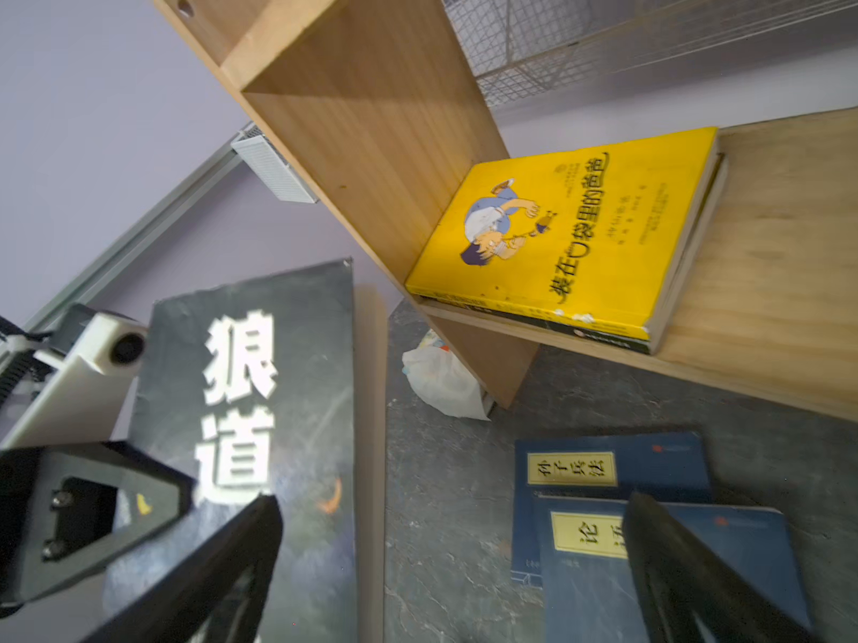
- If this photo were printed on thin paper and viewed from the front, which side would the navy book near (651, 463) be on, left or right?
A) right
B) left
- A
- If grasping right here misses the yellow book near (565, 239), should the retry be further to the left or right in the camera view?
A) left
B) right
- B
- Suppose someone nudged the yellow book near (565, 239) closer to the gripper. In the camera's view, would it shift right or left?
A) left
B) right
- A
